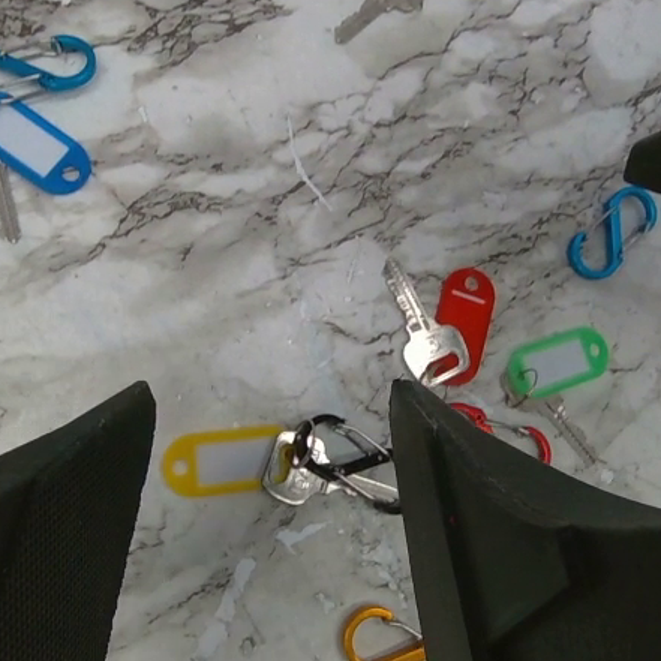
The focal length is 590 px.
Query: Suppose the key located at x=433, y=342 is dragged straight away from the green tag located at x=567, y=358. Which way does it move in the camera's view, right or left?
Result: Left.
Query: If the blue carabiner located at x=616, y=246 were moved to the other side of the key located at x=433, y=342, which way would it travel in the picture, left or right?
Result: Left.
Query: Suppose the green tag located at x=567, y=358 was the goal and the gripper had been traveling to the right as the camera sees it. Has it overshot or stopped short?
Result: Stopped short.
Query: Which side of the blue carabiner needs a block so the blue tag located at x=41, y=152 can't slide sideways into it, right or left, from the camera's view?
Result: Left.
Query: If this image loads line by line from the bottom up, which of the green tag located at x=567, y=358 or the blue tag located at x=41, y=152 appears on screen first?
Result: The green tag.
